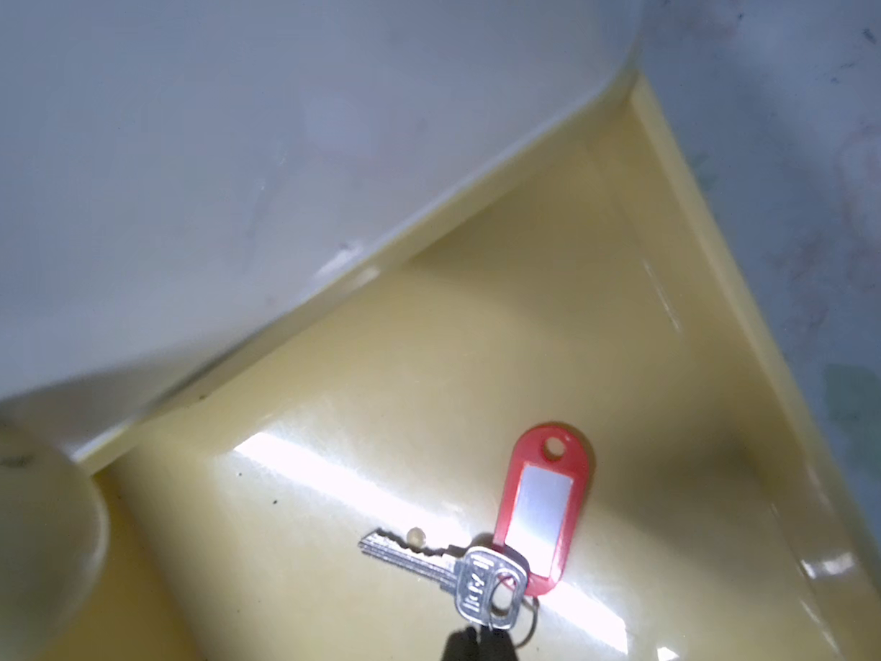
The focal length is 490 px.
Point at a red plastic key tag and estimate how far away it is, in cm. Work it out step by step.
Pixel: (549, 463)
Endpoints: (527, 562), (560, 424)
Size in the image = √((560 - 527)² + (562 - 424)²) = 142 px
Real size ≈ 4.0 cm
Depth = focal length × real size / size in the image = 490 × 4.0 / 142 = 13.8 cm
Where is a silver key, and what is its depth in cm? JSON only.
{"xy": [468, 574], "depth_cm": 15.0}
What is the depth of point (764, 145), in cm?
12.6
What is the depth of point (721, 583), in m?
0.136
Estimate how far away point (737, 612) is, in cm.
13.6
